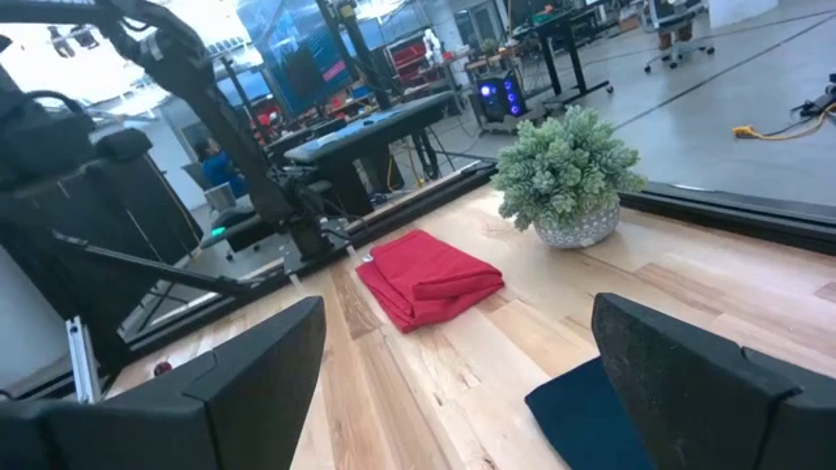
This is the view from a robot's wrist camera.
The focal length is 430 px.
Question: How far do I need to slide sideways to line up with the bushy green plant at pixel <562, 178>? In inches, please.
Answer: Right by 5 in

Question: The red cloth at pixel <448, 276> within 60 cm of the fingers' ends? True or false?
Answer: True

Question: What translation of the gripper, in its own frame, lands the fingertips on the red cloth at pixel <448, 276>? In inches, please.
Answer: Right by 1 in, down by 7 in, forward by 14 in

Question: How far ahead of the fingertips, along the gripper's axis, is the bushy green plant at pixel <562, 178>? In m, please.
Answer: 0.30 m

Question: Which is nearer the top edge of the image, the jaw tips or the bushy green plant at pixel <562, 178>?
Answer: The bushy green plant at pixel <562, 178>

